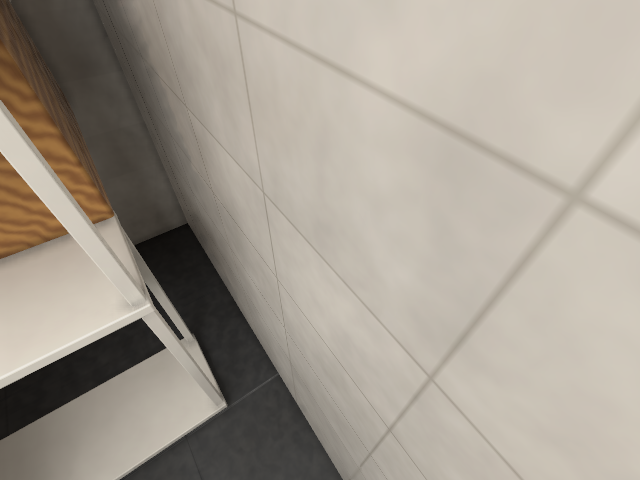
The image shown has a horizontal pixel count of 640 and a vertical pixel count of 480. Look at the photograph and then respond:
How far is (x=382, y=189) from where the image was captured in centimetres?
23.4

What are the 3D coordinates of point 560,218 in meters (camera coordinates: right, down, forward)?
(0.105, -0.009, 0.139)

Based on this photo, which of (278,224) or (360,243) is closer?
(360,243)

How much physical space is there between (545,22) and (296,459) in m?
1.381

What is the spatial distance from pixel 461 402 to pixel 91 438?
142.6cm

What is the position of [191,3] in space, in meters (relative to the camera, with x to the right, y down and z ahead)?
(-0.154, -0.283, 0.383)

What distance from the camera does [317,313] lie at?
0.507 m

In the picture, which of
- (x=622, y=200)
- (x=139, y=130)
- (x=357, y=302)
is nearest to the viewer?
(x=622, y=200)

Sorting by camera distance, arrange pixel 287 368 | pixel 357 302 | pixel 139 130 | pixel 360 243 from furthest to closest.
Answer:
1. pixel 139 130
2. pixel 287 368
3. pixel 357 302
4. pixel 360 243

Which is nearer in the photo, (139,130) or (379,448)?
(379,448)

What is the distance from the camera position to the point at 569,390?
0.174 metres

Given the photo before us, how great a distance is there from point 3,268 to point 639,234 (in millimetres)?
1039

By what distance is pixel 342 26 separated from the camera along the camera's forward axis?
0.197 meters

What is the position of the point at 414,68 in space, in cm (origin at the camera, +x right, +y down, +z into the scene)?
(5.0, -9.0, 16.8)

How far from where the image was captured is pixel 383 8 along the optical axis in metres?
0.167

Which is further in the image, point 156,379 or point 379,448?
point 156,379

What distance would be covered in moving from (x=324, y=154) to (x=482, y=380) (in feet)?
0.710

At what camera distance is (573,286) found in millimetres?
148

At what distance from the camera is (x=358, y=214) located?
0.906ft

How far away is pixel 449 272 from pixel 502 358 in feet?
0.209

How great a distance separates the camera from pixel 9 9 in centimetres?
88.5

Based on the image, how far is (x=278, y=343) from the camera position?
998mm

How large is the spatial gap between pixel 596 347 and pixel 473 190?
0.093 m
